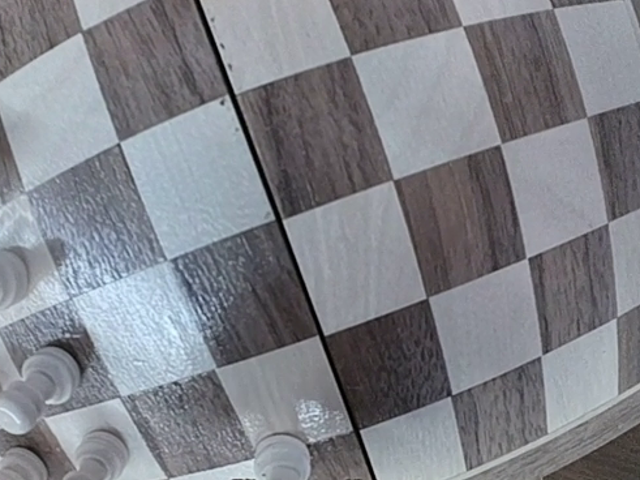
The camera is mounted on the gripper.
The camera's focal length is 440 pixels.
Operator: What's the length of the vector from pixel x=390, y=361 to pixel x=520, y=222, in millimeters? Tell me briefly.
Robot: Around 50 mm.
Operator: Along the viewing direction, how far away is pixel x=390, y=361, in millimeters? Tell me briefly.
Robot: Looks like 111 mm.
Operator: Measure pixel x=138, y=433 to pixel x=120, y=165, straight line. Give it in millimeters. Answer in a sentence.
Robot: The distance is about 74 mm.
